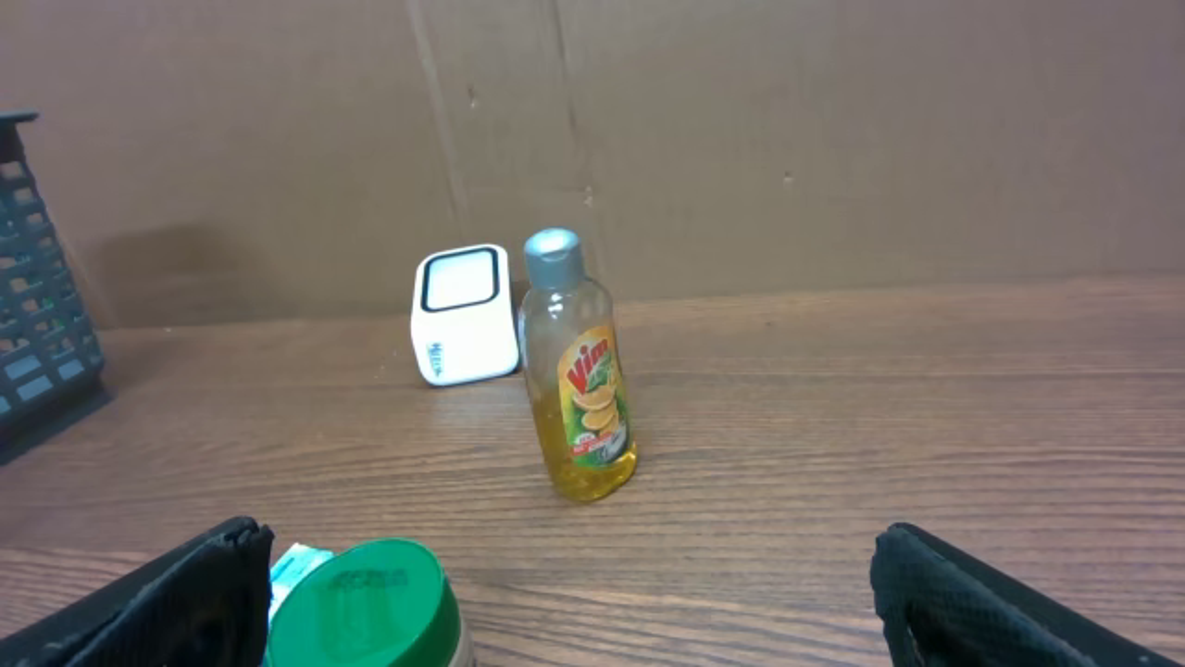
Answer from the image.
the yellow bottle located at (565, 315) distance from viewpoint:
0.330 meters.
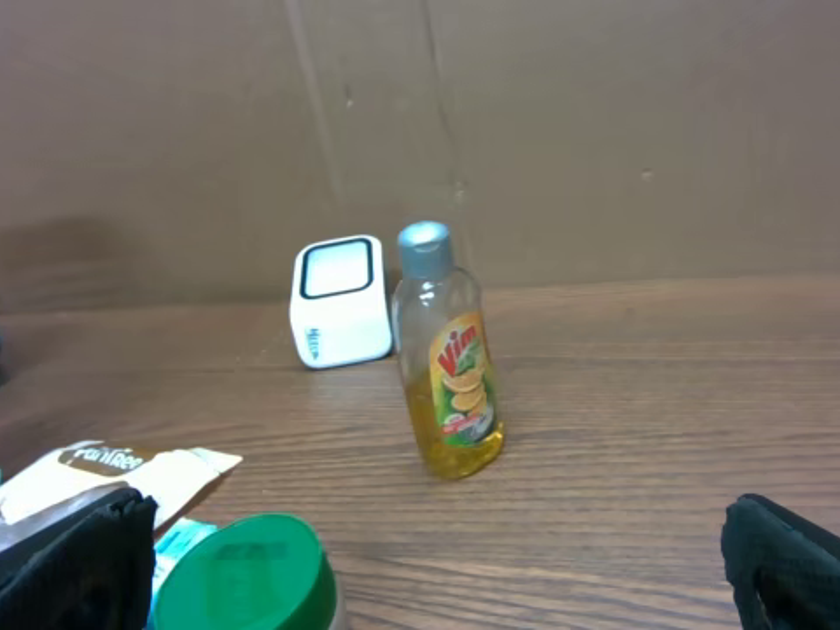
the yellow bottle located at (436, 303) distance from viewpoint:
0.331 meters.
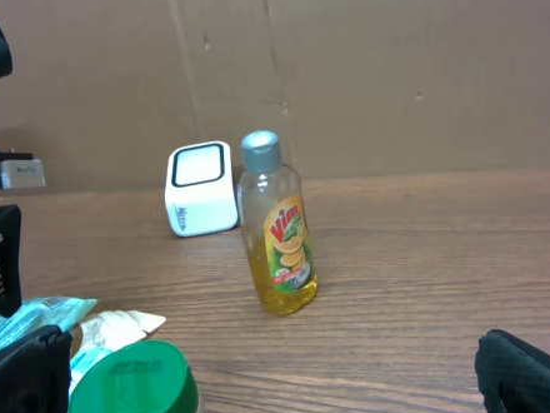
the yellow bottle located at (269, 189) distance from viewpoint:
0.330 meters.
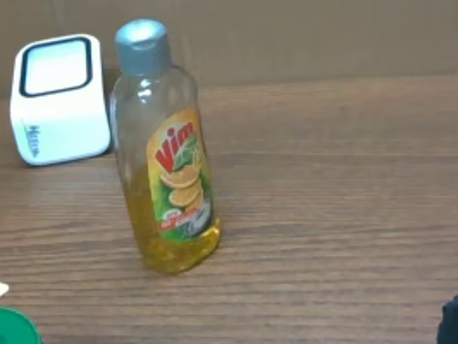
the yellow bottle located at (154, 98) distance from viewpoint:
0.330 meters.
